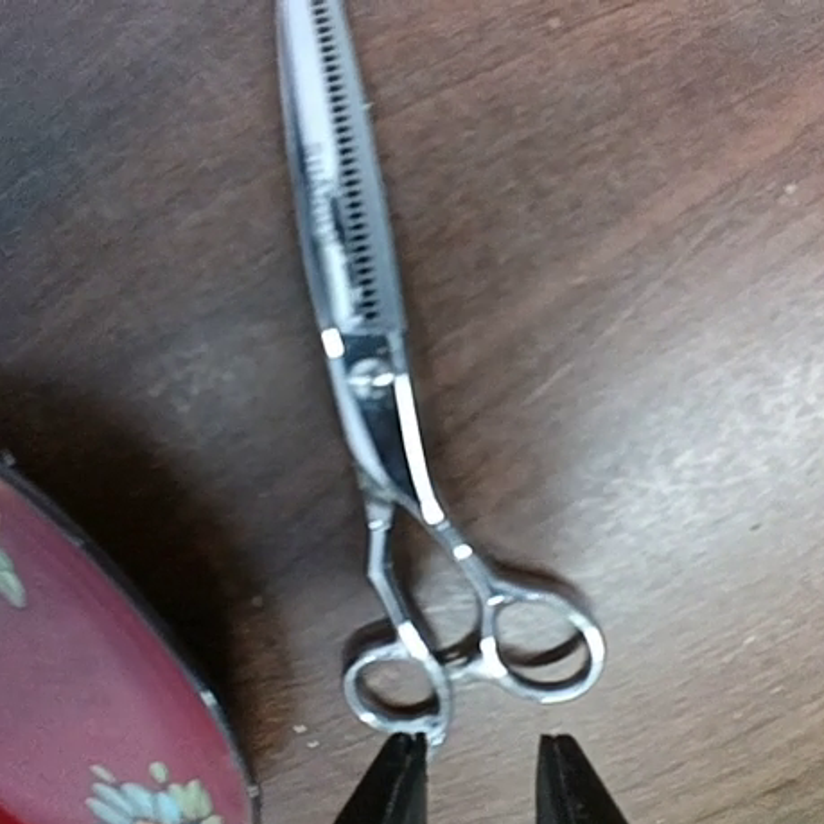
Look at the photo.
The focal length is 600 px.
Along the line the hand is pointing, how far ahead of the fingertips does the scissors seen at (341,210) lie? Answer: roughly 3.8cm
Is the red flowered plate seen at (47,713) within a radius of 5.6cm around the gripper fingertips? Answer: no
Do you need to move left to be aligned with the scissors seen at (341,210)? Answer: yes
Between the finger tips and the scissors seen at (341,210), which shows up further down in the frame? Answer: the finger tips
